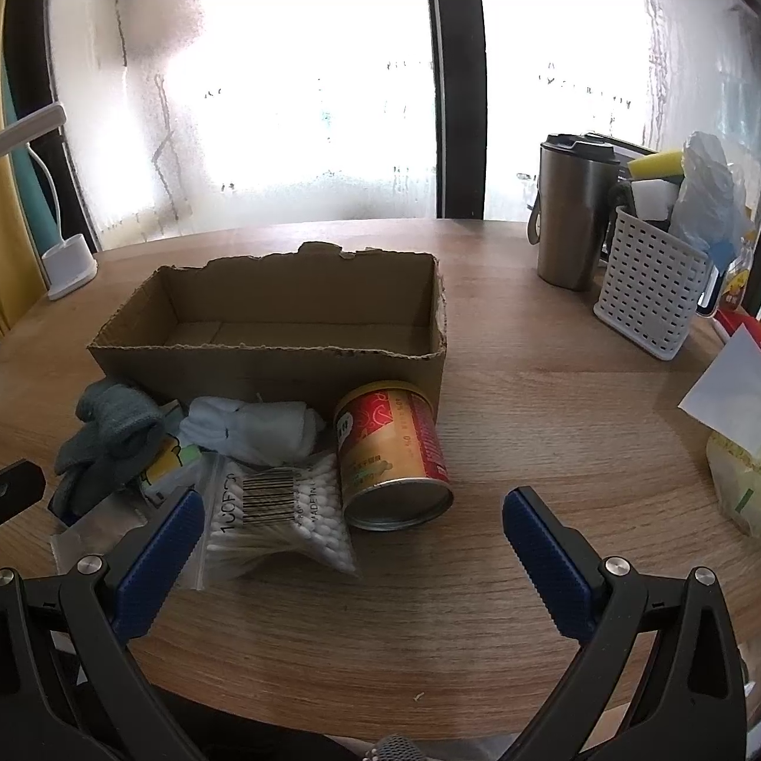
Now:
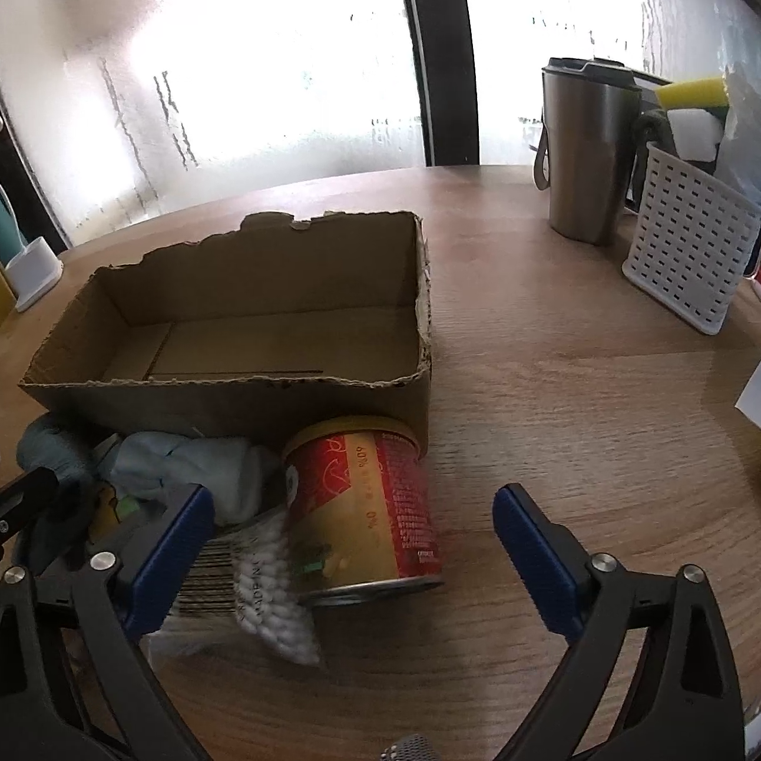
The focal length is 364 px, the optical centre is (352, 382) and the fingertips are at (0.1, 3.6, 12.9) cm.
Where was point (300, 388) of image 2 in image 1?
[360, 357]
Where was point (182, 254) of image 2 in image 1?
[243, 265]
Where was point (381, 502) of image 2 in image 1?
[413, 432]
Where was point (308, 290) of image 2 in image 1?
[344, 307]
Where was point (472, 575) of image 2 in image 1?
[468, 514]
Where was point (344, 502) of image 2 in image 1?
[388, 430]
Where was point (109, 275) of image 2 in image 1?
[171, 274]
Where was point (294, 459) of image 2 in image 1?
[347, 409]
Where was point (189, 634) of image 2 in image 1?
[247, 550]
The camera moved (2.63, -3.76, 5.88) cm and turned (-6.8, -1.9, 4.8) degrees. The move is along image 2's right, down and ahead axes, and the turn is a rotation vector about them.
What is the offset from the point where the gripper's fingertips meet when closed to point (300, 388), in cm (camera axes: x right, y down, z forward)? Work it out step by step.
Same point in image 1: (360, 357)
Lens distortion: small
With the camera's turn undone = (360, 357) rotated by (6.8, 1.9, -4.8) degrees = (368, 312)
Parallax in y = 312 - 388 = -76 px
Pixels from centre = 312 - 382 = -70 px
Depth = (focal length * move down - pixels from centre * move ahead) / parallax = (364 * (-3.76) - (-70) * 5.88) / (-76) = (-1368.64 - (-411.6)) / (-76) = -957.04 / (-76) = 12.6 cm
Right of the camera = (x - centre x) * depth / focal length = (300 - 352) * 12.6 / 364 = -1.8 cm
Down from the camera = (y - centre y) * depth / focal length = (388 - 382) * 12.6 / 364 = 0.2 cm
From the fingertips = (right, down, depth) - fingertips = (-1.8, 0.2, 12.6) - (0.1, 3.6, 12.9) = (-1.9, -3.4, -0.3) cm
Between the fingers? no
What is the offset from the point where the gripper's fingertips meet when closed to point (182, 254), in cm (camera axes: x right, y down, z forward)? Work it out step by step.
Same point in image 1: (243, 265)
Lens distortion: too large to triangulate
Estimated depth ≈ 22.5 cm
Right of the camera ≈ -12.0 cm
Down from the camera ≈ -9.1 cm
From the fingertips = (right, down, depth) - fingertips = (-12.0, -9.1, 22.5) - (0.1, 3.6, 12.9) = (-12.1, -12.7, 9.6) cm
Between the fingers? no
